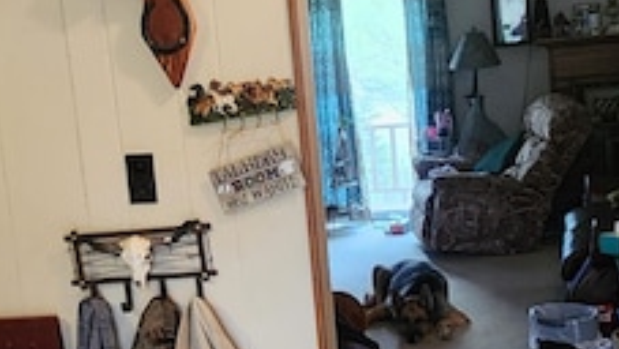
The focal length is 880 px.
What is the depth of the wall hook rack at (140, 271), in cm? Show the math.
Opposite edges: (71, 277), (214, 263)
True span ~ 32.1 cm
Span in the image = sqrt((214 - 71)**2 + (277 - 263)**2) = 144 px
Depth = focal length * true span / span in the image = 880 * 32.1 / 144 = 196.2 cm
